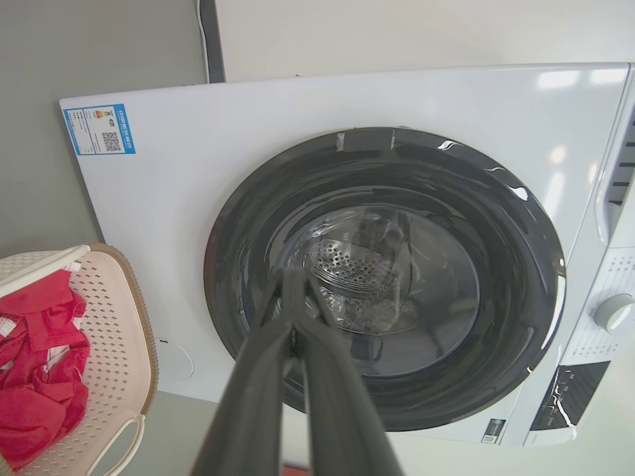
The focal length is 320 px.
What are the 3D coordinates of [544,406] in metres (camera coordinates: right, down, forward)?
(0.358, 0.266, 0.512)

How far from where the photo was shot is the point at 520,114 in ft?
1.203

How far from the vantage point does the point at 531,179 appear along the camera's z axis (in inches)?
15.45

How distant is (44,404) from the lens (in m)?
0.355

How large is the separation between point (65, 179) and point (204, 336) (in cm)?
32.2

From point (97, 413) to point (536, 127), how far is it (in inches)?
26.27

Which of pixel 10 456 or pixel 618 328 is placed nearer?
pixel 10 456

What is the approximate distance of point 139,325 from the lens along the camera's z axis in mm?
448

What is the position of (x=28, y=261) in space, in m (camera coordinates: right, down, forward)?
(-0.308, 0.024, 0.322)

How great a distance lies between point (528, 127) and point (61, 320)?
61.6 centimetres

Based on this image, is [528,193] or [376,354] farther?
[376,354]

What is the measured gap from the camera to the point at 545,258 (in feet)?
1.285

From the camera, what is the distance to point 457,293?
451 mm

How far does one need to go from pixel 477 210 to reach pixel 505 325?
16.4 cm

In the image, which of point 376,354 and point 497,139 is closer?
point 497,139

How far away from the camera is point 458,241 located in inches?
16.42

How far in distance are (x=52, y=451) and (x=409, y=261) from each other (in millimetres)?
533

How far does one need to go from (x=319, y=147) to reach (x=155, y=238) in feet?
0.922

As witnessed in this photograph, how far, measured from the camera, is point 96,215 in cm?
49.6

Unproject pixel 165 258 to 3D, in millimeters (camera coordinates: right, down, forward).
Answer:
(-235, 32, 490)

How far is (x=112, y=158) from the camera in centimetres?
43.0
